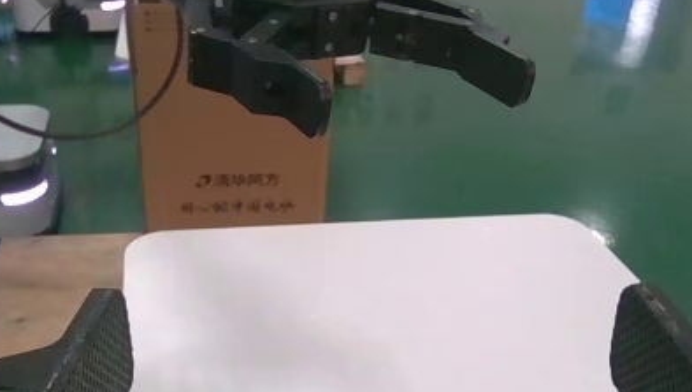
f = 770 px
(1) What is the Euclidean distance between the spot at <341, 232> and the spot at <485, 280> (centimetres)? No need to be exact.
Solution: About 19 cm.
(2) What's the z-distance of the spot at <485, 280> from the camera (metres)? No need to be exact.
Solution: About 0.86 m.
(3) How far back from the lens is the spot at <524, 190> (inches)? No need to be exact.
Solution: About 110 in.
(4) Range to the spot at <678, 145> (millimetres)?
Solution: About 3169 mm.
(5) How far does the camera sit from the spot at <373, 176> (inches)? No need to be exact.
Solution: About 112 in.
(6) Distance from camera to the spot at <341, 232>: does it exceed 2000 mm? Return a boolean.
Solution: False
